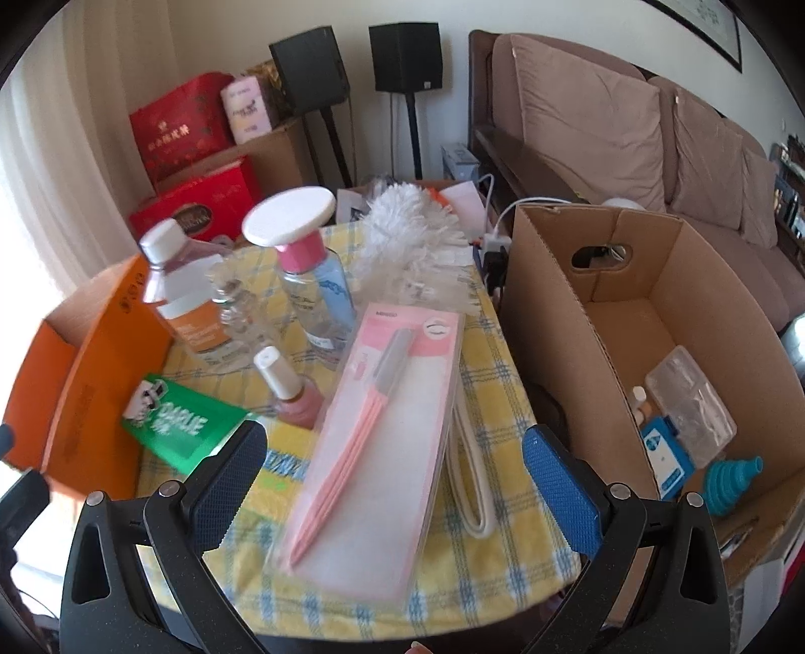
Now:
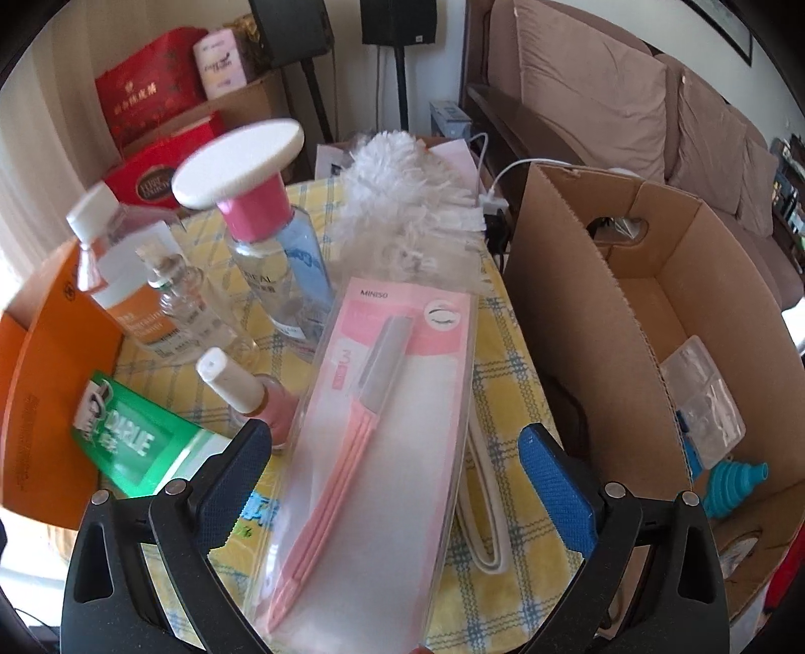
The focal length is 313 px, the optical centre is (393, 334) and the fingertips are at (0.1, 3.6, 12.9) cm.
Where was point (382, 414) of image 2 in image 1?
[389, 399]
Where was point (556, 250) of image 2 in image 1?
[535, 278]
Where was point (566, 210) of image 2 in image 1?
[539, 244]
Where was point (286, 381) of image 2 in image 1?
[318, 379]
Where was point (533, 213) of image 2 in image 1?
[518, 248]
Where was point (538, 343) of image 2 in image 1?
[527, 358]
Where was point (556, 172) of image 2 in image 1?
[537, 211]
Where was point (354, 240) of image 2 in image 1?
[371, 274]
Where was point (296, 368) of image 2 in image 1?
[324, 373]
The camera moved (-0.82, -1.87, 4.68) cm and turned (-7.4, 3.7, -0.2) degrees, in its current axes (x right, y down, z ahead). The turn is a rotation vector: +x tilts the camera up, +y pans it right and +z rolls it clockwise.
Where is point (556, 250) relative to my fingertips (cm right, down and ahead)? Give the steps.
Same point in image 1: (535, 278)
Lens distortion: too large to triangulate
Estimated depth ≈ 17.9 cm
Right of the camera ≈ 10.7 cm
Down from the camera ≈ -5.5 cm
From the fingertips = (right, down, depth) − fingertips = (10.7, -5.5, 17.9) − (0.1, 3.6, 12.9) = (10.6, -9.1, 5.0) cm
Would closing now pinch that exact spot? no
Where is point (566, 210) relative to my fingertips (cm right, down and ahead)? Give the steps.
Same point in image 1: (539, 244)
Lens distortion: too large to triangulate
Estimated depth ≈ 15.7 cm
Right of the camera ≈ 10.4 cm
Down from the camera ≈ -7.5 cm
From the fingertips = (right, down, depth) − fingertips = (10.4, -7.5, 15.7) − (0.1, 3.6, 12.9) = (10.3, -11.1, 2.8) cm
Would closing now pinch that exact spot? no
